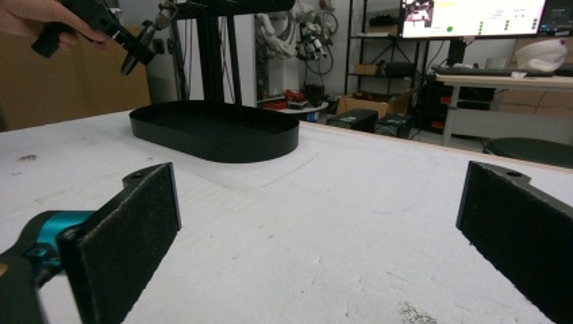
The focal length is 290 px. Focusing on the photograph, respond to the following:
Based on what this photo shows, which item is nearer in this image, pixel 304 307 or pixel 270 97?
pixel 304 307

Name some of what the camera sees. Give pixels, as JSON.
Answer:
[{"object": "tray", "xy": [216, 132]}]

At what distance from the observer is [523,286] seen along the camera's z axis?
0.074 metres

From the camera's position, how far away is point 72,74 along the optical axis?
1674 mm

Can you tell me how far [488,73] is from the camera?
1.263m

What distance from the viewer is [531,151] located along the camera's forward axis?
91.3 cm

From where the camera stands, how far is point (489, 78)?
1.170 metres

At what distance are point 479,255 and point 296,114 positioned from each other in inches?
110.85

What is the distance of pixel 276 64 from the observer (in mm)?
3154

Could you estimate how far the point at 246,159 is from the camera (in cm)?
34.7

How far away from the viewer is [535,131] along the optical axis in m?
1.433

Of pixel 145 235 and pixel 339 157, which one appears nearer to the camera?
pixel 145 235

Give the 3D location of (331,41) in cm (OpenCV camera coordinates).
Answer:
(50.4, -133.7, 325.4)

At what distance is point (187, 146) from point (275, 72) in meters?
2.984

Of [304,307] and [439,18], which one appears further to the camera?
[439,18]

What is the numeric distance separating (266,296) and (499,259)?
4.74 inches

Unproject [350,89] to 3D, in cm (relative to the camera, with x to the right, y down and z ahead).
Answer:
(73.0, -81.5, 333.3)

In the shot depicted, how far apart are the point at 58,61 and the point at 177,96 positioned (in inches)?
34.39
